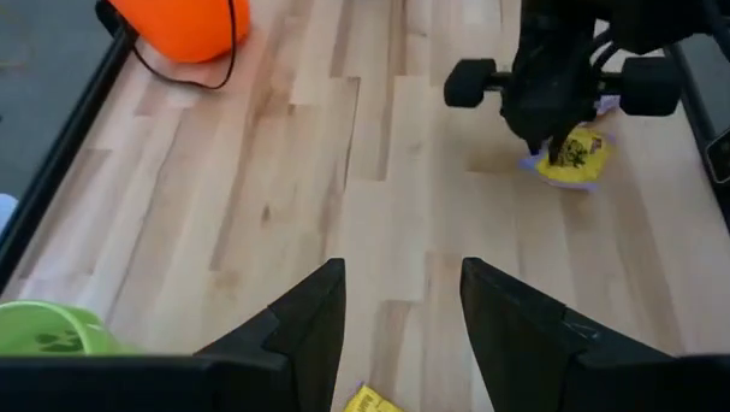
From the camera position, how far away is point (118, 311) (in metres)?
0.396

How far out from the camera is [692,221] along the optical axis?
1.175 feet

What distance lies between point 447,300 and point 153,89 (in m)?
0.484

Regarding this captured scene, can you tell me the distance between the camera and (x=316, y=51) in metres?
0.537

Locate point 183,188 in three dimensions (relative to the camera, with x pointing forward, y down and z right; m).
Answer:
(0.456, -0.021, -0.212)

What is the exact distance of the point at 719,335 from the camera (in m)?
0.312

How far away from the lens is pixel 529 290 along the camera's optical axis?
0.083 m

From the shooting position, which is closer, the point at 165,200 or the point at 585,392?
the point at 585,392

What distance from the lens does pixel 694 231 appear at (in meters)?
0.353

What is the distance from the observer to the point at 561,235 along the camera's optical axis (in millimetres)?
370

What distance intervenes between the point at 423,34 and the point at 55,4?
2789 millimetres

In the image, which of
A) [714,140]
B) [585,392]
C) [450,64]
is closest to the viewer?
[585,392]

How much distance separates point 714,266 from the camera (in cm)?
33.7

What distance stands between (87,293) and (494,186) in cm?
44.3

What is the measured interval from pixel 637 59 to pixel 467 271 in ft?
1.095

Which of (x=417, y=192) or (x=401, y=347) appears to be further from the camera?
(x=417, y=192)

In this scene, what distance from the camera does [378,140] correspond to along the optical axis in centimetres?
45.2

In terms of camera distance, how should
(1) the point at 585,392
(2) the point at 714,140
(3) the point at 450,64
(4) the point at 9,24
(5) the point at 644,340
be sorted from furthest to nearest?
1. (4) the point at 9,24
2. (3) the point at 450,64
3. (2) the point at 714,140
4. (5) the point at 644,340
5. (1) the point at 585,392

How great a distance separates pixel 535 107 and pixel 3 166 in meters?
2.261

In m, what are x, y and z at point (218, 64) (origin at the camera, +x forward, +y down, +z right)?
(0.548, -0.199, -0.206)

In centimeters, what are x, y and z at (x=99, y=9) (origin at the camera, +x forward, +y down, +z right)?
(60.3, -30.6, -41.3)

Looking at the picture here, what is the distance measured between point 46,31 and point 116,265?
2.554m

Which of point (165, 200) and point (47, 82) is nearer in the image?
point (165, 200)
